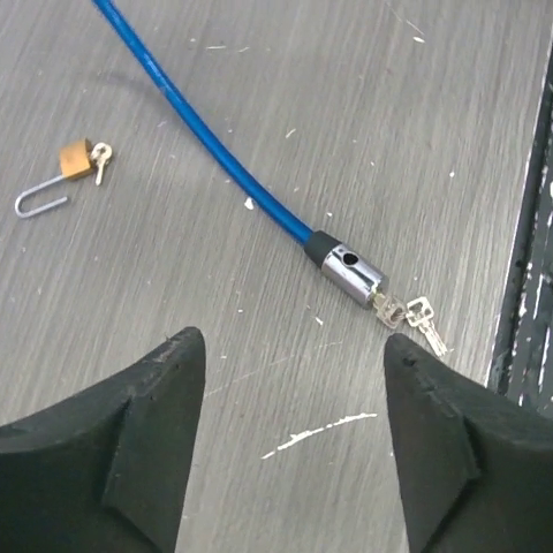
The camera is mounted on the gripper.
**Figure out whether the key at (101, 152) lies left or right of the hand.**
left

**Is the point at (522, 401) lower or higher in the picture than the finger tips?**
lower

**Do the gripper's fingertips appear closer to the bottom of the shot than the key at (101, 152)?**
yes

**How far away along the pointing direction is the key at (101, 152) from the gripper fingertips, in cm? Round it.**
27

